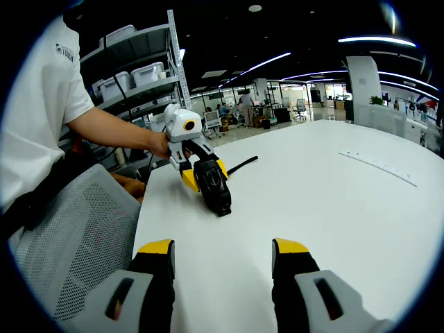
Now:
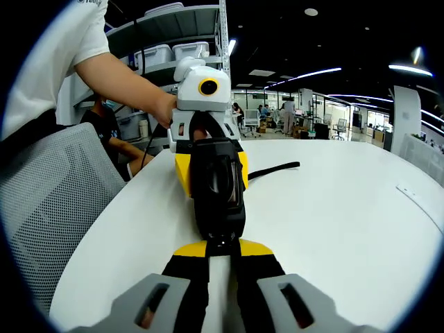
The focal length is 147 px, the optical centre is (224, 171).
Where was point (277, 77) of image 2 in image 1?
[229, 74]
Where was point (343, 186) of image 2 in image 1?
[291, 163]
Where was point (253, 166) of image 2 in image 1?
[228, 166]
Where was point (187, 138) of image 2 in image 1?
[185, 160]
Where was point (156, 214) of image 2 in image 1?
[179, 211]
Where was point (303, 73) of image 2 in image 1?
[254, 65]
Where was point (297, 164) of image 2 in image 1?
[257, 157]
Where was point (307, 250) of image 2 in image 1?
[269, 202]
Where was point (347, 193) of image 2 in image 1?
[294, 167]
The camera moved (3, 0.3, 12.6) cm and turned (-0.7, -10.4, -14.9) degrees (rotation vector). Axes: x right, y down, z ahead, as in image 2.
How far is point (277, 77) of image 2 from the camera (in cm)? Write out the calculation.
Match in image 1: (229, 74)
Lens distortion: too large to triangulate
Depth by eye: about 451.2 cm
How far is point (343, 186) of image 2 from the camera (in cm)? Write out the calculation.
Match in image 1: (291, 163)
Lens distortion: too large to triangulate
Depth by eye: about 19.2 cm
